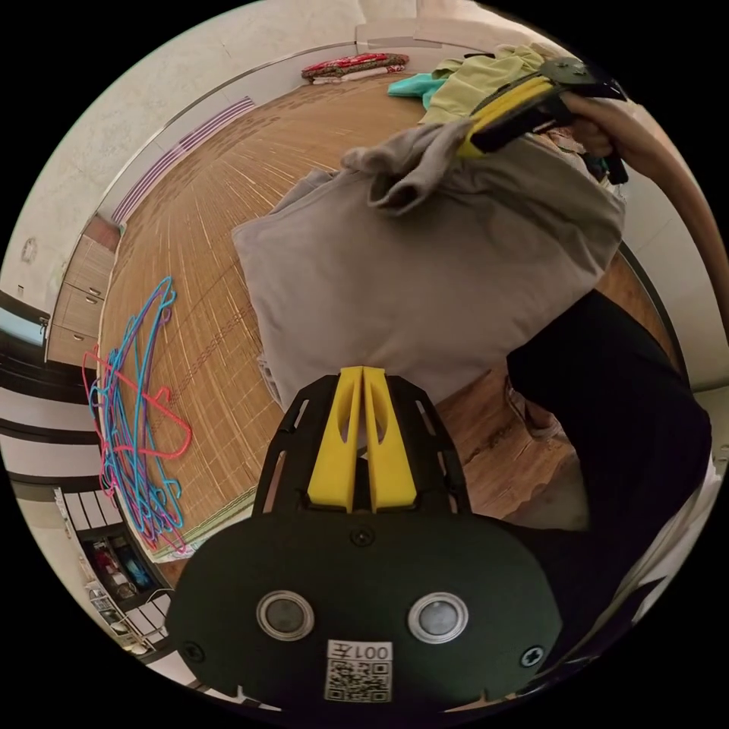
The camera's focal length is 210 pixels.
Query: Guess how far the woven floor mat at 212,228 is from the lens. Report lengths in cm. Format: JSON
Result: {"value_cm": 29.1}
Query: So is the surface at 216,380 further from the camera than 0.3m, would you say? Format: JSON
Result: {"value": false}
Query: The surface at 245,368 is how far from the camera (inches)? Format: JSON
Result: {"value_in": 8.5}
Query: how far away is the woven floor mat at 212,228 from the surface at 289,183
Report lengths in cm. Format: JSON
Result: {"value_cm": 17.3}
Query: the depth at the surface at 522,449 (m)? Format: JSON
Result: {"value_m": 0.630}
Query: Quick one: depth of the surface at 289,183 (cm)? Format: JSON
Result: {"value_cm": 27.2}
